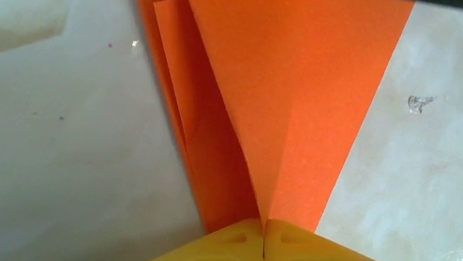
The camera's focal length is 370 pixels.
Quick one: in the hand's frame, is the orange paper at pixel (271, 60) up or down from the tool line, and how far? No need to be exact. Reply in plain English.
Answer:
The TCP, moving up or down in the tool frame to center on the orange paper at pixel (271, 60), needs to go 4 cm up.
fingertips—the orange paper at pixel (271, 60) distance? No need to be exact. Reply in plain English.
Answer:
The orange paper at pixel (271, 60) lies roughly 5 cm from the fingertips.
